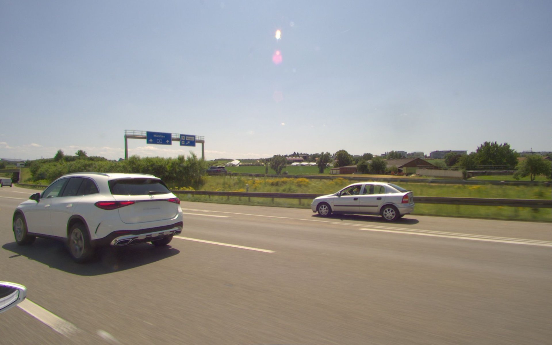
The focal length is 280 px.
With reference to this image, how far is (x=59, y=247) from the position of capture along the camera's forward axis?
6430mm

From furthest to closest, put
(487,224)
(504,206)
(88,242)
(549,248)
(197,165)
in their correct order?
(197,165) > (504,206) > (487,224) > (549,248) > (88,242)

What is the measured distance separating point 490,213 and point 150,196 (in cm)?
1383

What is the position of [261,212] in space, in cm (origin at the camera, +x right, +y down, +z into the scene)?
(-71, 163, 1391)

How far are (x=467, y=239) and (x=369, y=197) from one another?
148 inches

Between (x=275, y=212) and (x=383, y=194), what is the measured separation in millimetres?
5309

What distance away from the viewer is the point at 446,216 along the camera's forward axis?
39.0ft

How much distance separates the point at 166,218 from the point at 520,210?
15.4 metres

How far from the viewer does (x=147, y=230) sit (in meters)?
4.28

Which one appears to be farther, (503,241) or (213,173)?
(213,173)

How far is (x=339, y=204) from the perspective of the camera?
11672 mm

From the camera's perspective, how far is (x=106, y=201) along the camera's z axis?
481 centimetres

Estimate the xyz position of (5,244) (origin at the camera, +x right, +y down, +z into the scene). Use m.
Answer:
(-6.45, 1.53, 6.73)

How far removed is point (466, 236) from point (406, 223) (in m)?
2.21

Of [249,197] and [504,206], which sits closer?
[504,206]

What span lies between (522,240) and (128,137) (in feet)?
202

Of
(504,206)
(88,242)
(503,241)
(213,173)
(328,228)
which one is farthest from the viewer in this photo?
(213,173)

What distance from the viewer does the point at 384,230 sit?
8.83m

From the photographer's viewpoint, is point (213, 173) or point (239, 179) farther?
point (213, 173)

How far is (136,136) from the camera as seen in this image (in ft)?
188

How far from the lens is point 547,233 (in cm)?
824

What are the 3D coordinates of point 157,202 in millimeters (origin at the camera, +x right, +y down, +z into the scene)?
(-1888, 382, 4499)

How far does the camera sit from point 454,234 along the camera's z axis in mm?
8172
